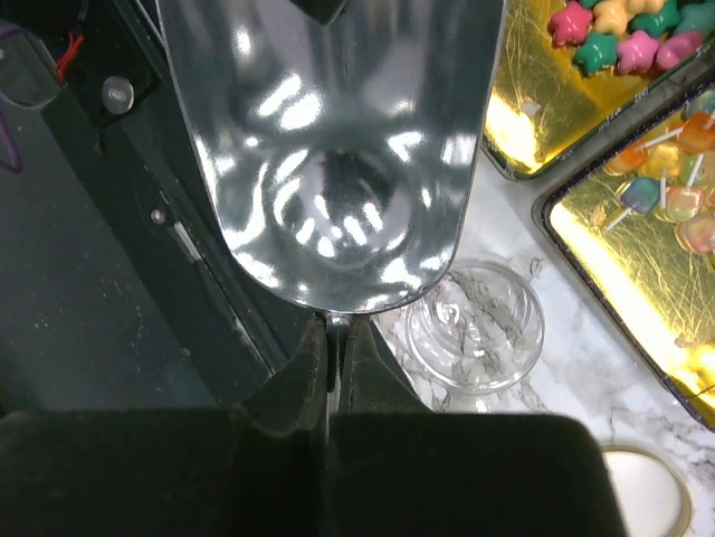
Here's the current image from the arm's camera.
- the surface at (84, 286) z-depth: 39.5 centimeters
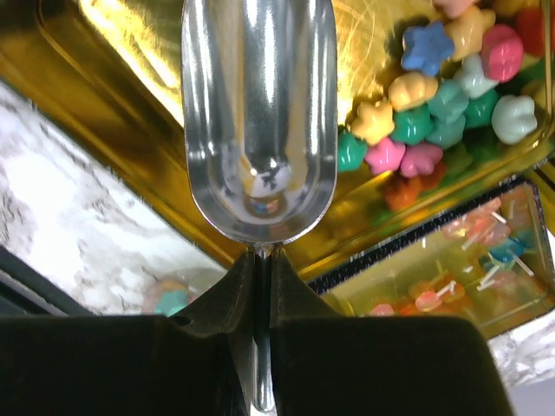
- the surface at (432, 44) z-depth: 15.2 centimeters
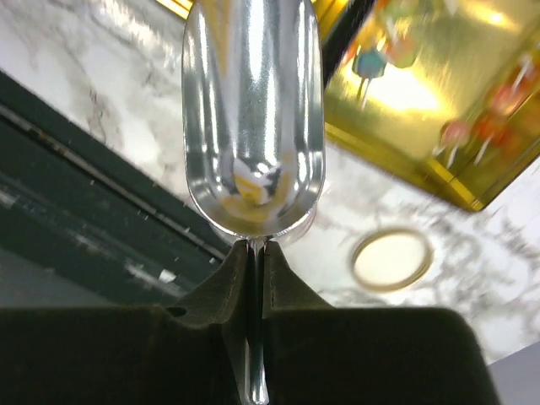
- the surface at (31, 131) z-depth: 26.6 centimeters
